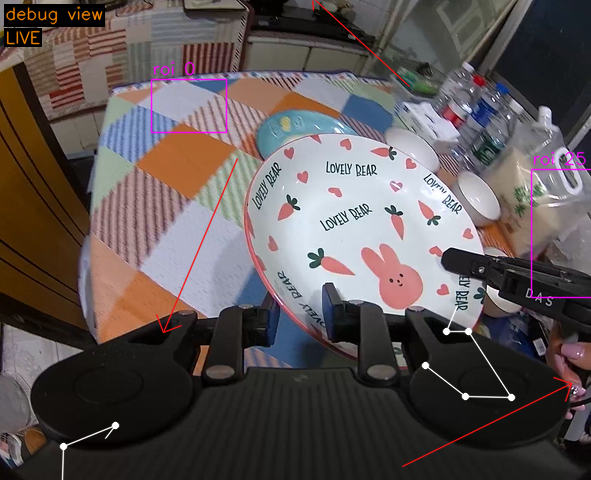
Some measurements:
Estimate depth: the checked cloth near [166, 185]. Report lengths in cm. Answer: 36.1
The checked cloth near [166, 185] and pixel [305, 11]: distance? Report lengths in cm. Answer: 155.8
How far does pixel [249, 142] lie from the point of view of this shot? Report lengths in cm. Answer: 44.6
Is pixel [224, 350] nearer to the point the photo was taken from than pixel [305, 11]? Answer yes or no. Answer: yes
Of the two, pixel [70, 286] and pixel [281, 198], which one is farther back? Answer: pixel [70, 286]
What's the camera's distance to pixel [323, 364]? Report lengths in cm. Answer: 28.4
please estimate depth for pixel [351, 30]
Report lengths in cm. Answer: 125.9
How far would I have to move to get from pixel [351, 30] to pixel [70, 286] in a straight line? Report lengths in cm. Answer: 169.6
